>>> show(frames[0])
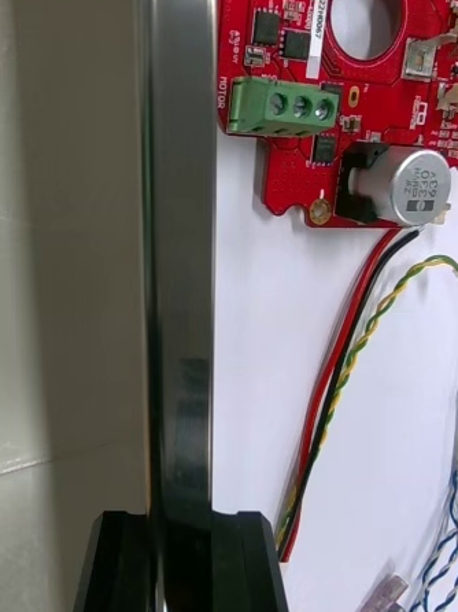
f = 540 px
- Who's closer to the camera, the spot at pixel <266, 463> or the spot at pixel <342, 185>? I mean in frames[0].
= spot at pixel <342, 185>
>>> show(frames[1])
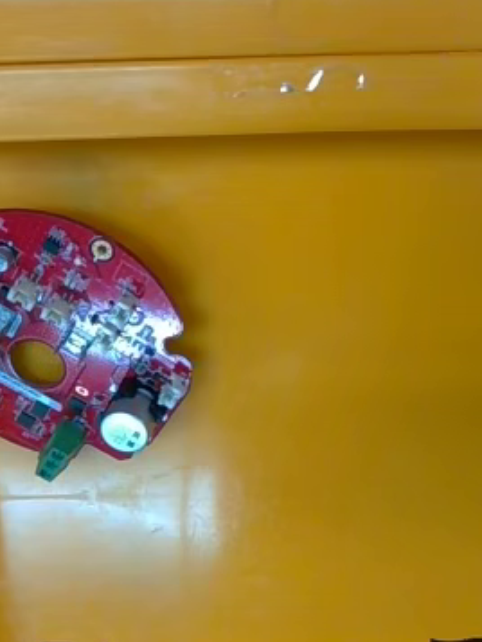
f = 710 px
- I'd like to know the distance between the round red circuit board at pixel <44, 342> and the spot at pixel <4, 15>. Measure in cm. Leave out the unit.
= 11.1
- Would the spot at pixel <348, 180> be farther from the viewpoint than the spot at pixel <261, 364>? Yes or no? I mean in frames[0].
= No.
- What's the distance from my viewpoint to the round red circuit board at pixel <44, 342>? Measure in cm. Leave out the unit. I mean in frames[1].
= 22.8
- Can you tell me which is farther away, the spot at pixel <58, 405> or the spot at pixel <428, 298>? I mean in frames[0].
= spot at pixel <428, 298>
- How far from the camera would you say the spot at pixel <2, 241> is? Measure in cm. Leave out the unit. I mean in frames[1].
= 21.3
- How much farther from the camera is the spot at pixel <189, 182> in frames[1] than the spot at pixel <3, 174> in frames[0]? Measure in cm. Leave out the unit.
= 11.8
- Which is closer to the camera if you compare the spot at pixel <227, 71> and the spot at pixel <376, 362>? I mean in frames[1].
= spot at pixel <227, 71>
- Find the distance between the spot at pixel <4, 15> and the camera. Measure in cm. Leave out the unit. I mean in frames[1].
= 14.1
